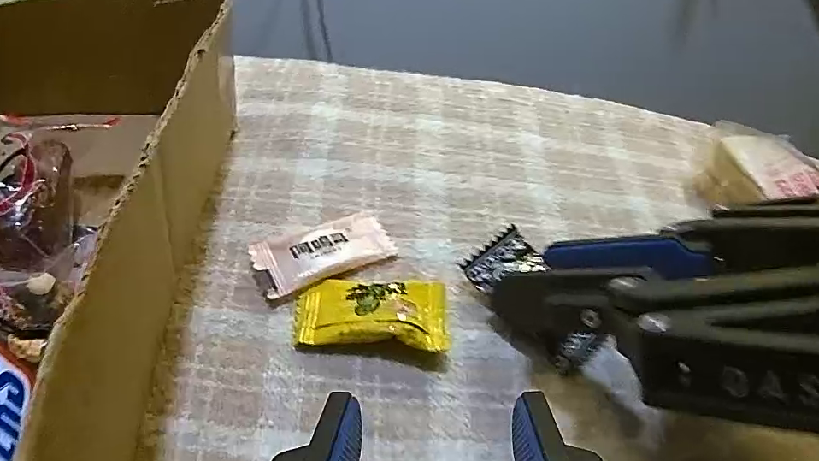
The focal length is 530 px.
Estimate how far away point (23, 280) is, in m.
0.109
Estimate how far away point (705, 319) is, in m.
0.096
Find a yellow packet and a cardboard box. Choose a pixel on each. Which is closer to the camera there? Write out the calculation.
Yellow packet: at (335, 310), depth ≈ 15.8 cm
Cardboard box: at (145, 56), depth ≈ 18.9 cm
Depths: 15.8 < 18.9
Closer: yellow packet
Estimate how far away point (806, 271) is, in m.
0.098
